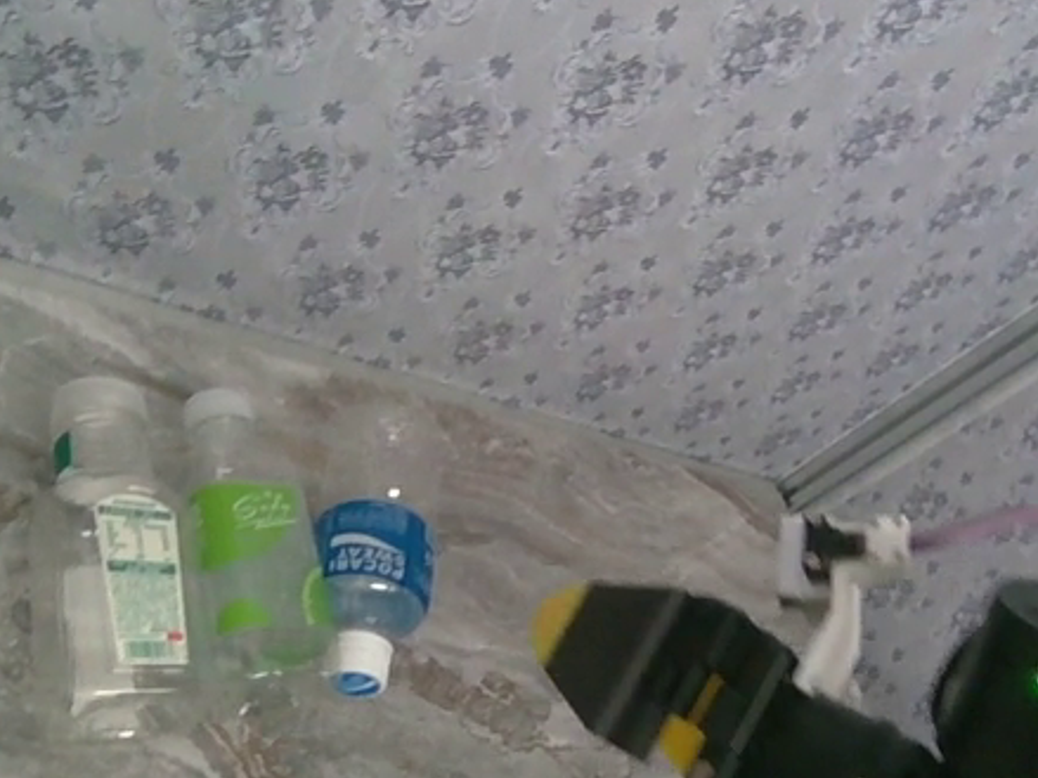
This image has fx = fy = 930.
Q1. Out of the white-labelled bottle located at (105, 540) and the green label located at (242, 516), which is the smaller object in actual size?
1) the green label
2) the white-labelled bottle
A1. 1

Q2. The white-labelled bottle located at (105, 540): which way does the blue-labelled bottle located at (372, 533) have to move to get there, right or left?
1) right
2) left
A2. 2

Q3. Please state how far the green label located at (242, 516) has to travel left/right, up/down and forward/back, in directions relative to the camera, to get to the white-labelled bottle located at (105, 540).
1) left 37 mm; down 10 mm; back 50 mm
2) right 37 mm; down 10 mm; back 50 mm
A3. 1

